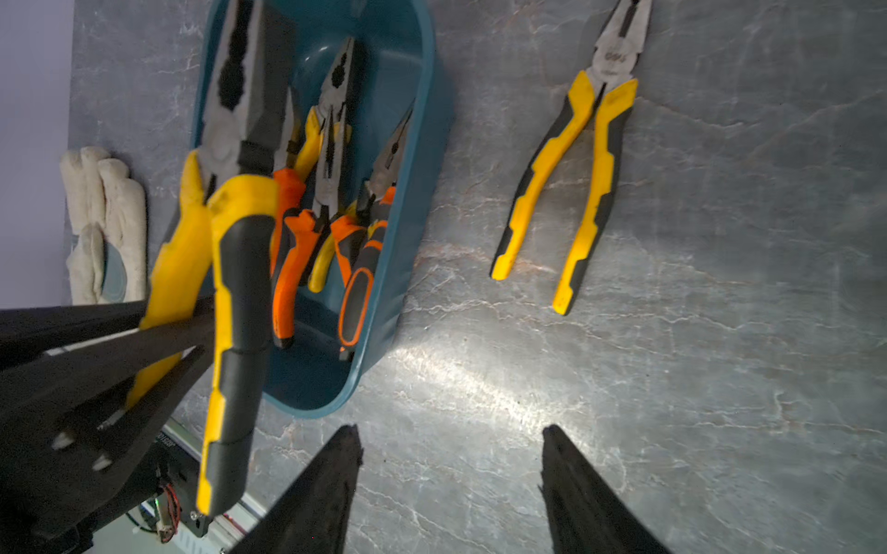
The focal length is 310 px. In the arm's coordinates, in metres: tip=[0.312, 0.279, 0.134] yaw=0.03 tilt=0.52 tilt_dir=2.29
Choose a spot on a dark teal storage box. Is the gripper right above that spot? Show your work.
Dark teal storage box: at (309, 385)
Where the gripper would land: (510, 337)
Error right in the picture ≈ -0.131 m
Error up in the picture ≈ -0.034 m
Picture right, in the arm's axes = (cos(yaw), sin(yaw)) = (cos(0.03), sin(0.03)) = (1.000, 0.030)
Picture up, in the arm's axes = (-sin(yaw), cos(yaw)) = (-0.030, 1.000)
Move = error right × picture right + error up × picture up = -0.131 × (1.000, 0.030) + (-0.034) × (-0.030, 1.000) = (-0.130, -0.038) m
Goal = tip + move = (0.312, 0.279) + (-0.130, -0.038) = (0.182, 0.241) m
Distance to move = √((-0.130)² + (-0.038)²) = 0.135 m
Lined up (within 0.02 m)? 0.135 ≥ 0.02, so no
